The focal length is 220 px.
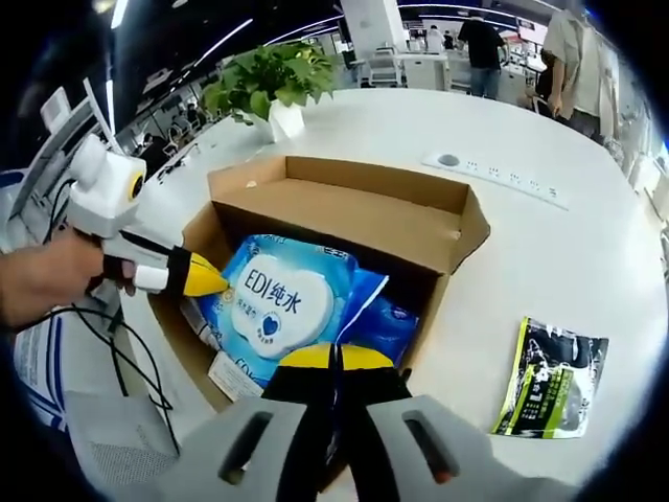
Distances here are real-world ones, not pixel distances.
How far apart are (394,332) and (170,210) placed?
689mm

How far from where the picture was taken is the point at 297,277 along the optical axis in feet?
0.494

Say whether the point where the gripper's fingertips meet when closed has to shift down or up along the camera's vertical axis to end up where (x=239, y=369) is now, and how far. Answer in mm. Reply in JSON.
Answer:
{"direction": "down", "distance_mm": 39}

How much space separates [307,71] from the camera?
383mm

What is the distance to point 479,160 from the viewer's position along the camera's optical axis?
0.321 m

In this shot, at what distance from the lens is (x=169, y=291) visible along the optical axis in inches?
5.89

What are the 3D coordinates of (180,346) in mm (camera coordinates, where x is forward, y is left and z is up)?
(149, 141, -91)

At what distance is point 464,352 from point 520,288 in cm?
10.0

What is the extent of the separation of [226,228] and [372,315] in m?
0.253

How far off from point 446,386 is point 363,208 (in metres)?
0.195

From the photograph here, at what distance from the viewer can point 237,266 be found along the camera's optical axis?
0.203 metres

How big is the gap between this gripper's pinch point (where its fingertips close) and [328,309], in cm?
2.4

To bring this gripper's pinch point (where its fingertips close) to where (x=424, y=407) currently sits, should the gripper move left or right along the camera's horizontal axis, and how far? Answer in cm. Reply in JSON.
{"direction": "right", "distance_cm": 1.7}

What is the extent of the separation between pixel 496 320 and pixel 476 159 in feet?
0.983

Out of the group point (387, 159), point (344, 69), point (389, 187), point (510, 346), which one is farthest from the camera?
point (344, 69)

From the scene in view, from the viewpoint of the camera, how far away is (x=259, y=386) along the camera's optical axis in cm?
12.8

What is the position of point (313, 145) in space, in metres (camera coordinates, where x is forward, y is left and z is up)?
(0.489, 0.053, 0.243)

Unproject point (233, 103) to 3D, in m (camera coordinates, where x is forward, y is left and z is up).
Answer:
(0.434, 0.261, 0.371)

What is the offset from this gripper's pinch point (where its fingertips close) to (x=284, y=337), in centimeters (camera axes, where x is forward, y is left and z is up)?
(0.6, 4.4, -0.4)

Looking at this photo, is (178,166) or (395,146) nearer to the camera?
(395,146)

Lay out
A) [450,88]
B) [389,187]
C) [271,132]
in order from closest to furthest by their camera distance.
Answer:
[389,187] → [271,132] → [450,88]

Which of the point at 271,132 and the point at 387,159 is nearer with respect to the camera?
the point at 387,159

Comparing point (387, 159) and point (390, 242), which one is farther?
point (387, 159)

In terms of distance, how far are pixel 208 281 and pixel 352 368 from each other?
0.159 metres

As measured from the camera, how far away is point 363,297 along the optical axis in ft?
0.401

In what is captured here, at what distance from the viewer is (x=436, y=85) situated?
202.3cm

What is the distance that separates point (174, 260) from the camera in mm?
159
